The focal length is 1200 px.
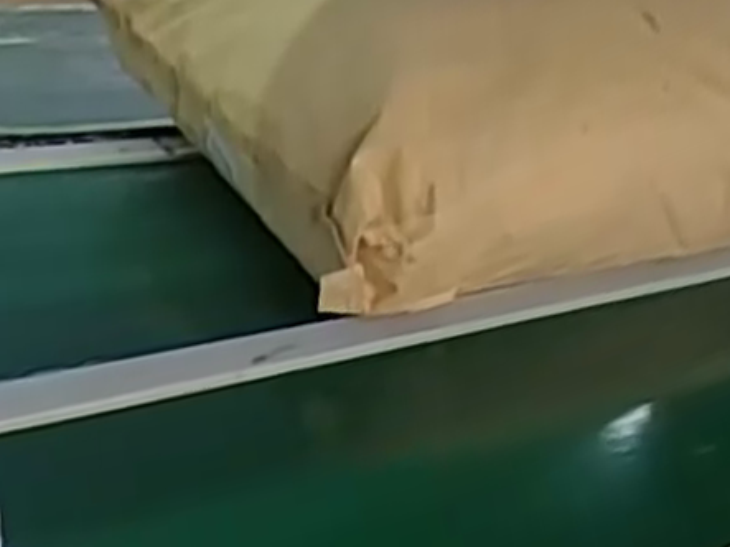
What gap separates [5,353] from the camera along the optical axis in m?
0.857

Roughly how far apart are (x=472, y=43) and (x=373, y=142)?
0.111 m

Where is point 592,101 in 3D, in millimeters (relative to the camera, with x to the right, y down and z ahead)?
(165, -125, 876)

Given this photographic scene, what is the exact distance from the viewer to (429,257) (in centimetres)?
78.1

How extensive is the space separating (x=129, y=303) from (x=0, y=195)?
13.3 cm

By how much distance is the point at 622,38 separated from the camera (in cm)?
92.1

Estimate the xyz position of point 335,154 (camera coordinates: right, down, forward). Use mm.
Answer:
(-20, -80, 812)

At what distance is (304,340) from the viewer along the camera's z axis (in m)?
0.752

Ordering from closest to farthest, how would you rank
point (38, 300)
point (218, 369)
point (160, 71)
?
1. point (218, 369)
2. point (38, 300)
3. point (160, 71)

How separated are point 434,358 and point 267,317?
6.46 inches

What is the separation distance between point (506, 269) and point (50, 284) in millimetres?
342

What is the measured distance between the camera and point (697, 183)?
940 millimetres

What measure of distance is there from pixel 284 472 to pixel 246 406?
5.1 centimetres

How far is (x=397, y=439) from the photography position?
32.09 inches

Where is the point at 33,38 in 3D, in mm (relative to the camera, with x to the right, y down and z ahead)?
(-361, -255, 1316)

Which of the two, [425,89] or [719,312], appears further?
[719,312]

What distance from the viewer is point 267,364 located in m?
0.742

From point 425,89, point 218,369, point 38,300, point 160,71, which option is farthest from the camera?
point 160,71

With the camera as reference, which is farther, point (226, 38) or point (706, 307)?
point (706, 307)

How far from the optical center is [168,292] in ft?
3.124

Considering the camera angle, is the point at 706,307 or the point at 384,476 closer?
the point at 384,476

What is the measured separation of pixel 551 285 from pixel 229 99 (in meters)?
0.279

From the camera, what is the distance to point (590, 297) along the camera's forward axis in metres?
0.952
